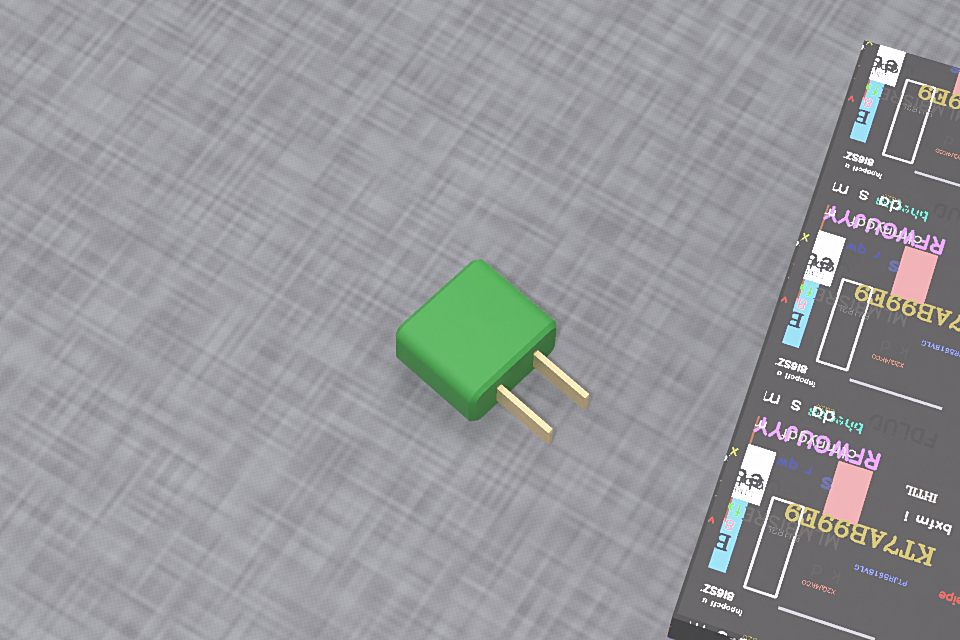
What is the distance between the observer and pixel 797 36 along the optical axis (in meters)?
0.654

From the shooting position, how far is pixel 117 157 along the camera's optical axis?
0.632 m

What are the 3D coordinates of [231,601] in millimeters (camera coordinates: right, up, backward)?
(-57, -65, -577)

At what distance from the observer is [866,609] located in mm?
515

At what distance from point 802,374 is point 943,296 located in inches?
1.49

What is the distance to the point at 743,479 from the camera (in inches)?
20.80

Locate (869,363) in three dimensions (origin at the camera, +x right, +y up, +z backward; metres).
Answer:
(0.084, -0.009, -0.542)

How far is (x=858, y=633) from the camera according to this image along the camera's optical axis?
0.513 meters

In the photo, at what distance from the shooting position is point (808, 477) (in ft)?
1.735

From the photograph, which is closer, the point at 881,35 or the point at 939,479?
the point at 939,479

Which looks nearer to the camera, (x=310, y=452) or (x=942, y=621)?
(x=942, y=621)

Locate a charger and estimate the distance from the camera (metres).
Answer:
(483,346), 0.592 metres

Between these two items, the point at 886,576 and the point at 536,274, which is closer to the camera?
the point at 886,576

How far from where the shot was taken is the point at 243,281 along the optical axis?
61.7 centimetres

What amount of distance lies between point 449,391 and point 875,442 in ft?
0.360

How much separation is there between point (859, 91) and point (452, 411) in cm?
12.3

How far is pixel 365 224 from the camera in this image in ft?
2.050

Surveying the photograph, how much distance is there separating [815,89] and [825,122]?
10 mm
